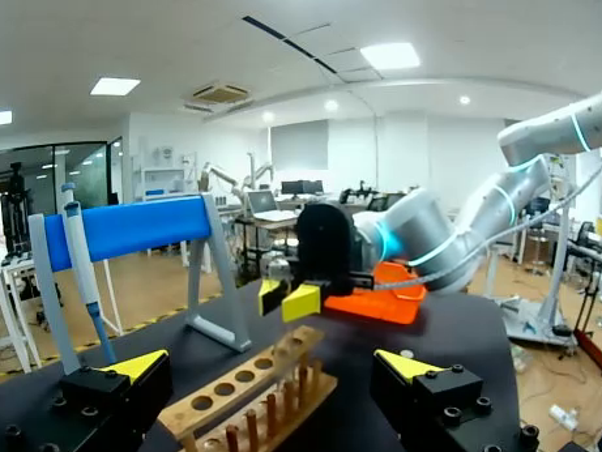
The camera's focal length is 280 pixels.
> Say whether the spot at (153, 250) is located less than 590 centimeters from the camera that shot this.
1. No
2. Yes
2
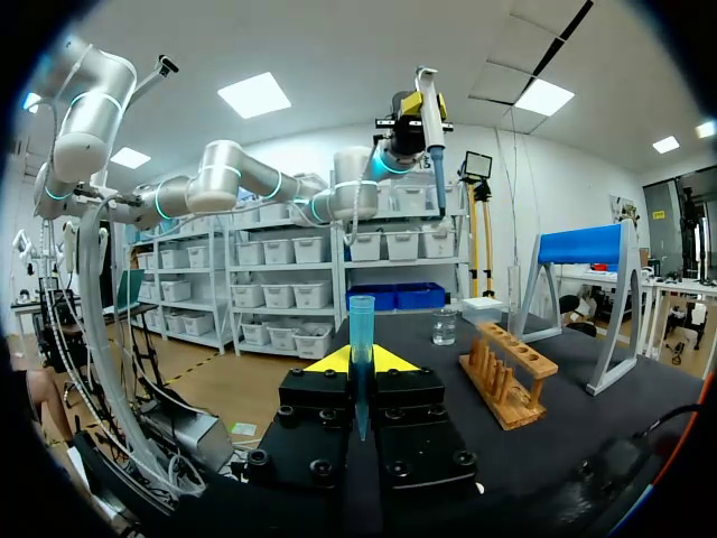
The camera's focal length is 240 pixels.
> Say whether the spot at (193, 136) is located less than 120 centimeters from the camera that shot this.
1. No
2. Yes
1
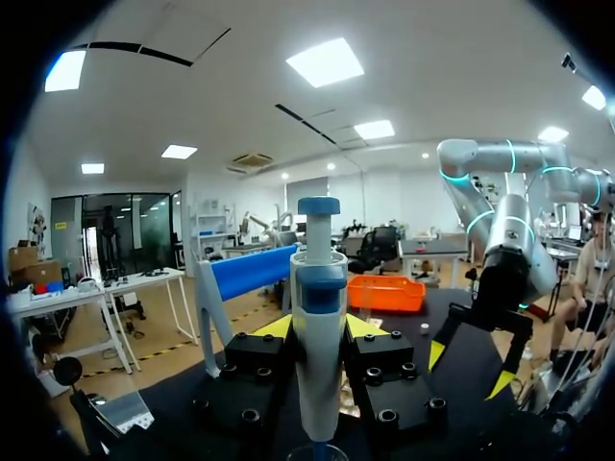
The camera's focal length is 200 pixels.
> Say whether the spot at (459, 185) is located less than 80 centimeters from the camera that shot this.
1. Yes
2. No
1
